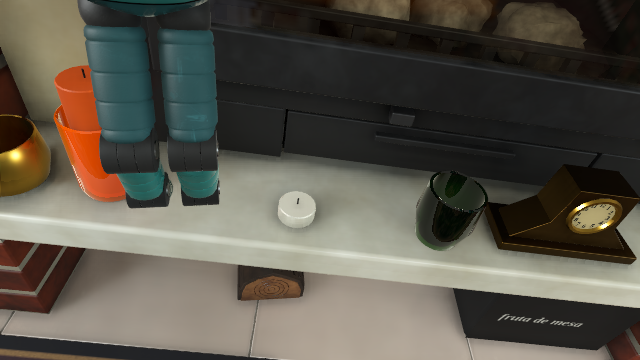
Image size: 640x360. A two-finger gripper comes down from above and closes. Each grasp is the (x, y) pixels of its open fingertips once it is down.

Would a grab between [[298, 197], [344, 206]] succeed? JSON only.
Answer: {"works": false, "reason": "finger_hits_object"}

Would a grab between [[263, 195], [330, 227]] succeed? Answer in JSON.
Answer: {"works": true}

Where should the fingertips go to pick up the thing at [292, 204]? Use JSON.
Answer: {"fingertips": [[268, 207], [325, 216]]}

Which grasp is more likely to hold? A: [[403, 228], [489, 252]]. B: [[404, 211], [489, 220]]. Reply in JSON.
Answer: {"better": "B", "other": "slips"}

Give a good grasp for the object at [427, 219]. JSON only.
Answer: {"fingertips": [[411, 193], [486, 231]]}

